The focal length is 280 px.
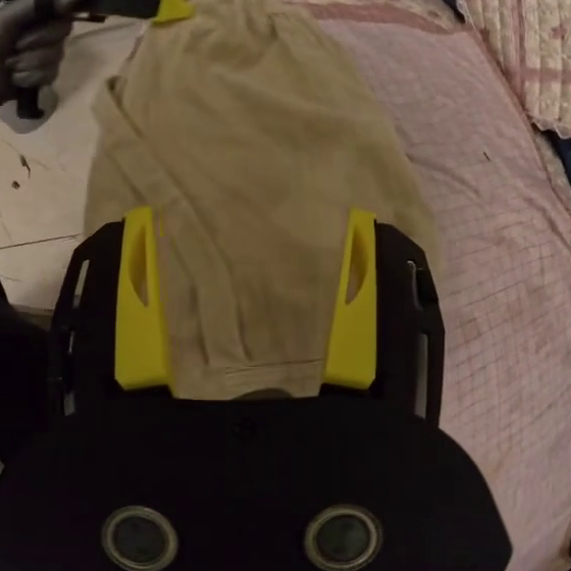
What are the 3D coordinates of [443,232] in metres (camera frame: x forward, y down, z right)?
(0.294, -0.050, 0.179)

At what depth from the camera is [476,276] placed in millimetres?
297

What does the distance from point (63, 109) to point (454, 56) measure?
141.8cm

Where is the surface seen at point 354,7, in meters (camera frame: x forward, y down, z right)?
(0.330, -0.469, 0.138)

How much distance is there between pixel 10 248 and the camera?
2.508ft

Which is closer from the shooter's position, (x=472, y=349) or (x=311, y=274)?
(x=311, y=274)

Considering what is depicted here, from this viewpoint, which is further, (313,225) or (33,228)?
(33,228)

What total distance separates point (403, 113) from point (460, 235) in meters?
0.168

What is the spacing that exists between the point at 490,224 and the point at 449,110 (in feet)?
0.556

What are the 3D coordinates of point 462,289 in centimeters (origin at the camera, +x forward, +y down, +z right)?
(29.3, 1.4, 19.8)

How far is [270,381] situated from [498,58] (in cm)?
63.3

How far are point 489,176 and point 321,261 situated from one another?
10.68 inches

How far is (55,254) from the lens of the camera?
0.794 meters

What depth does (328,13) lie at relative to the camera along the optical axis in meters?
0.321

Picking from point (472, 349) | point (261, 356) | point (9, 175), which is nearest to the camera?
point (261, 356)

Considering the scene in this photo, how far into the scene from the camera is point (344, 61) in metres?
0.296

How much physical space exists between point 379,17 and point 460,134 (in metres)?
0.266

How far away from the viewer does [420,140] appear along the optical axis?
0.299 m

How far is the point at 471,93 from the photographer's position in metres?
0.326

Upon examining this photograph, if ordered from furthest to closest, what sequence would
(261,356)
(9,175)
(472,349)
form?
(9,175)
(472,349)
(261,356)

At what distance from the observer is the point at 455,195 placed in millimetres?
298

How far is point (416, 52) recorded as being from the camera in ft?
1.066
